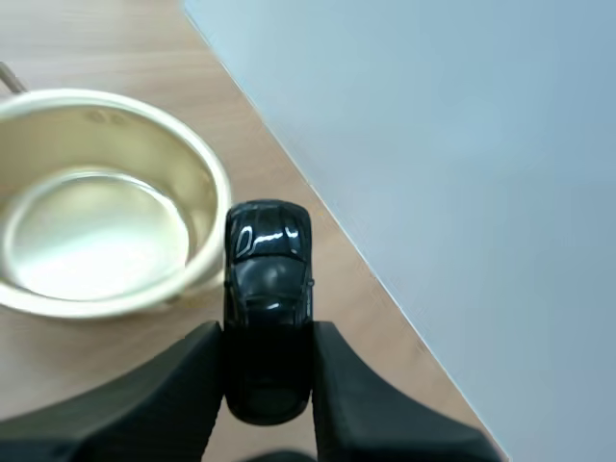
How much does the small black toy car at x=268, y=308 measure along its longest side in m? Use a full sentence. At full length, the small black toy car at x=268, y=308 measures close to 0.067 metres.
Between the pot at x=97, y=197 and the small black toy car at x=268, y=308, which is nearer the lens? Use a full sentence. Depth-wise, of the small black toy car at x=268, y=308 and the pot at x=97, y=197, the nearer is the small black toy car.
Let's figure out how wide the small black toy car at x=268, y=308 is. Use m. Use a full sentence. For the small black toy car at x=268, y=308, the width is 0.026 metres.
